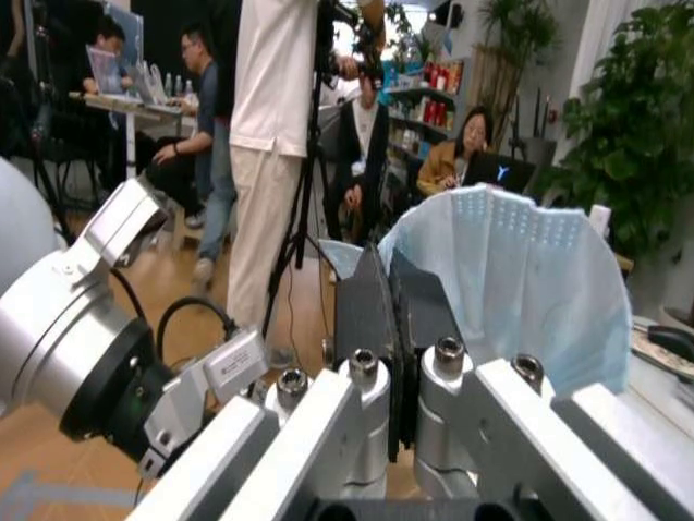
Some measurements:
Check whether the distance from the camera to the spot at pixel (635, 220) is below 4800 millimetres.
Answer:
yep
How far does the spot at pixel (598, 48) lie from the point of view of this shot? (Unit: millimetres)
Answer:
2578 millimetres
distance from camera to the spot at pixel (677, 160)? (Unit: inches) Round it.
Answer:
88 inches
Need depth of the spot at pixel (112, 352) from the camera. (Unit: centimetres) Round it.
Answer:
20 centimetres
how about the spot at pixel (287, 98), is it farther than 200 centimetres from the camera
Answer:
nope
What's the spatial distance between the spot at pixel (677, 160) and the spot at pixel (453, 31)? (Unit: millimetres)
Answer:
2597 millimetres
